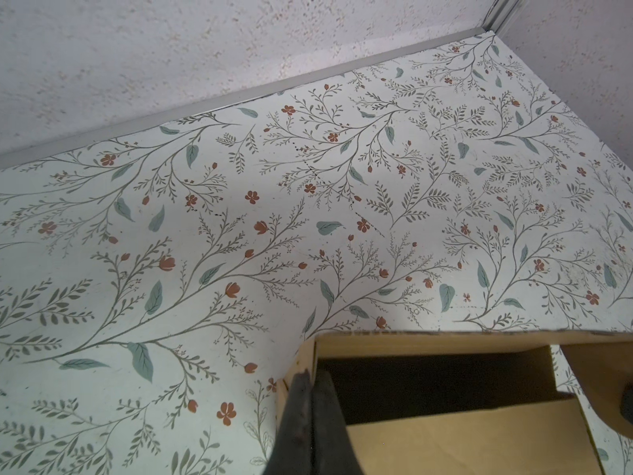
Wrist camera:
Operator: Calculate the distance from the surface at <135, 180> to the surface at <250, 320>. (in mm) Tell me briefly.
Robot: 204 mm
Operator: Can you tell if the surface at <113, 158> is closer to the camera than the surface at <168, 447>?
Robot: No
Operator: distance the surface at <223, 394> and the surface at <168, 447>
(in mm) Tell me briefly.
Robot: Looks like 55 mm.
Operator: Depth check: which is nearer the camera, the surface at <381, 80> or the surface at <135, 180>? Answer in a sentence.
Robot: That would be the surface at <135, 180>.
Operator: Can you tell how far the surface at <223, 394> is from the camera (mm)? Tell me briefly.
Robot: Somewhere near 247 mm.
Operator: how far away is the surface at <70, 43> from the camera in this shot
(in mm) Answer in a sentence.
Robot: It's roughly 270 mm from the lens.
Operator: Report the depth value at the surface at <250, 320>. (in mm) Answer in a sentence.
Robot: I'd say 273 mm.
